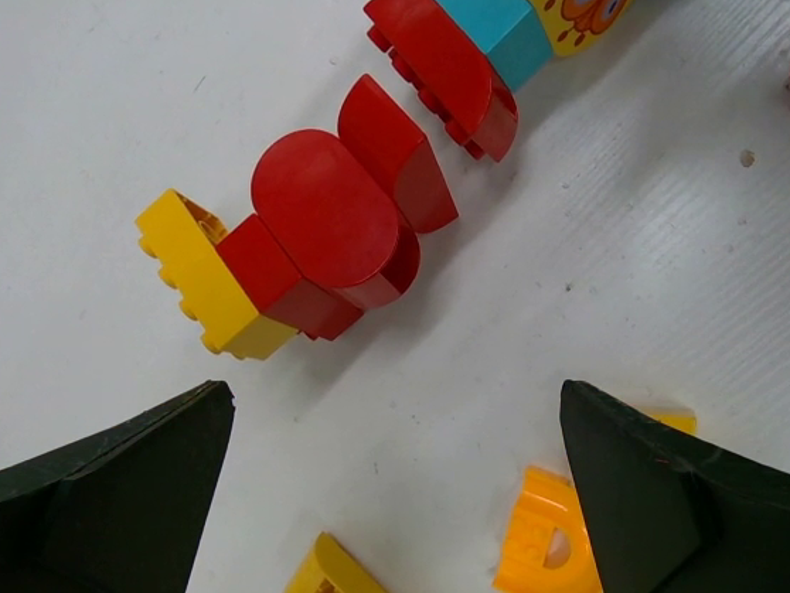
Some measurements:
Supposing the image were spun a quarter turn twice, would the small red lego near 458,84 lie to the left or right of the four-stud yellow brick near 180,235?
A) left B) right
A

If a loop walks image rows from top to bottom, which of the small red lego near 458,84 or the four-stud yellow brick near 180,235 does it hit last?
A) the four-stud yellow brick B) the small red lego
A

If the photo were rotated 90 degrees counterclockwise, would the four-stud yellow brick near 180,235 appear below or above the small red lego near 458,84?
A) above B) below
B

